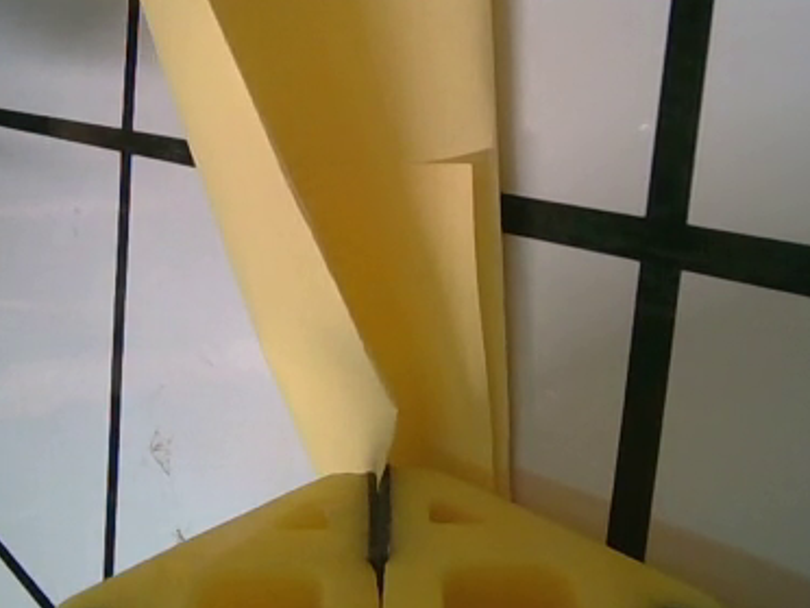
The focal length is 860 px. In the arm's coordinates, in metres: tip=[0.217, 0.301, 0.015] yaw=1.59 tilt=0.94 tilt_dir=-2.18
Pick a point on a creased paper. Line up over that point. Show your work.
Creased paper: pixel (321, 64)
Where the gripper would land: (427, 506)
Offset right in the image ≈ -0.008 m
Offset up in the image ≈ 0.051 m
Image right, in the arm's axes = (cos(yaw), sin(yaw)) = (cos(1.59), sin(1.59)) = (-0.019, 1.000)
Image up, in the arm's axes = (-sin(yaw), cos(yaw)) = (-1.000, -0.019)
Move = offset right × image right + offset up × image up = -0.008 × (-0.019, 1.000) + 0.051 × (-1.000, -0.019) = (-0.051, -0.009) m
Goal = tip + move = (0.217, 0.301) + (-0.051, -0.009) = (0.166, 0.292) m
Length of the move = √((-0.051)² + (-0.009)²) = 0.052 m
Lined up before the move (within 0.02 m)? 0.052 ≥ 0.02, so no
